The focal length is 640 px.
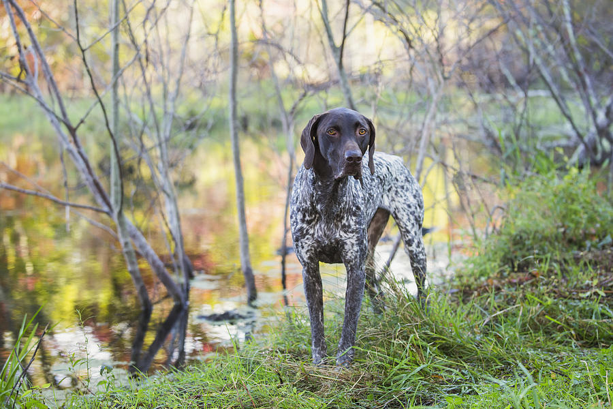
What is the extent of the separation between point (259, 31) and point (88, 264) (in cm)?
340

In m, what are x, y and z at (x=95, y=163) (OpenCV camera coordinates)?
(-4.62, -0.90, 13.91)

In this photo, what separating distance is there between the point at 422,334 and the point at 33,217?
789 cm

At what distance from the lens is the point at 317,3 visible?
15.8ft

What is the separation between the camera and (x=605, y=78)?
1318 centimetres

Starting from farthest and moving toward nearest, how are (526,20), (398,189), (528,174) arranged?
(526,20)
(528,174)
(398,189)

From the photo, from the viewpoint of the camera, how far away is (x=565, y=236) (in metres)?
5.97

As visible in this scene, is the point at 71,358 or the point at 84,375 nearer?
the point at 71,358

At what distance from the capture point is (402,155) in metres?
8.00

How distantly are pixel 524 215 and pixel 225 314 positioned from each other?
10.4 ft

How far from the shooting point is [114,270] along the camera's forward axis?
7.43 meters

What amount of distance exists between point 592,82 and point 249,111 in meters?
10.0

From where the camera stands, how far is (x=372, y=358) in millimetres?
3537

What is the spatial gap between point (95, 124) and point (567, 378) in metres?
14.8

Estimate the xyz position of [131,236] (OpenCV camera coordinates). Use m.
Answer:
(-1.58, 0.29, 5.75)

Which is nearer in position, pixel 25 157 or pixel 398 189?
pixel 398 189

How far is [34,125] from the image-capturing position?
918 inches

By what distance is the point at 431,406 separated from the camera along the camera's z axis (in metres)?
3.10

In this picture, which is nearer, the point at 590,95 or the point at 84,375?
the point at 84,375

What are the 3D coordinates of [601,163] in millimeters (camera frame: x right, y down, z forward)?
(4841, -666, 10461)

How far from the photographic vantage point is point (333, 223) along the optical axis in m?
3.46

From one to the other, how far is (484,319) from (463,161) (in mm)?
5059

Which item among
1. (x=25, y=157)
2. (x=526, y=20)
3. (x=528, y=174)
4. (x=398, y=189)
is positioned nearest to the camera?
(x=398, y=189)
